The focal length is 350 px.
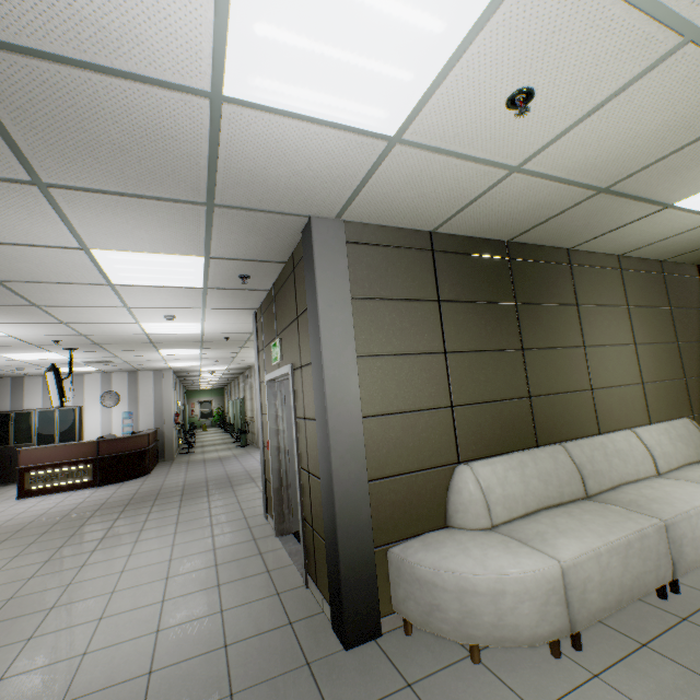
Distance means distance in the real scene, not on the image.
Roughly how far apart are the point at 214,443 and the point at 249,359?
282 inches

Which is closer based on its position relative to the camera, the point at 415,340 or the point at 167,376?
the point at 415,340

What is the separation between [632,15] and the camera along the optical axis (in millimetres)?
1490

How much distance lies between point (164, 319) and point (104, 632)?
4.17m

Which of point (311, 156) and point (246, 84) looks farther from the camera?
point (311, 156)

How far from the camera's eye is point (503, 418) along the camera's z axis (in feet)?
11.3

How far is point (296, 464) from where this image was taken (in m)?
3.51

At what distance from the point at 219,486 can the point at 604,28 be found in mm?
8819

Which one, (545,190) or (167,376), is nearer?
(545,190)

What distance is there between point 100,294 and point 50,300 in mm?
645

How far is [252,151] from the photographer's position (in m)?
2.09

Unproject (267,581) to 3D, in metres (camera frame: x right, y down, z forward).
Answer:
(-0.84, 2.35, 3.55)

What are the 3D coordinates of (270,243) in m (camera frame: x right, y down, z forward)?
(-0.76, -1.02, 3.33)

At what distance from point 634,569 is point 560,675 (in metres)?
0.98

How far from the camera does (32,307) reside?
4586 mm

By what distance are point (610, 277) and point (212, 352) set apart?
904 centimetres

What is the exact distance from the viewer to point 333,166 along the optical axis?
2299 mm

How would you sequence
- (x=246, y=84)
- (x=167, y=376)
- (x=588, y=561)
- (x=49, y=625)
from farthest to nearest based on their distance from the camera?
(x=167, y=376), (x=49, y=625), (x=588, y=561), (x=246, y=84)

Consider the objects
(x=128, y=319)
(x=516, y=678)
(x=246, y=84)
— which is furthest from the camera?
(x=128, y=319)

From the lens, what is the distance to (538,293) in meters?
3.90

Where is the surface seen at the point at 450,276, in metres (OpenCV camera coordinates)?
(0.98, -0.72, 3.43)

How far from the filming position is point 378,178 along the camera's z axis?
8.11 feet

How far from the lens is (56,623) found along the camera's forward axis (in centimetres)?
314
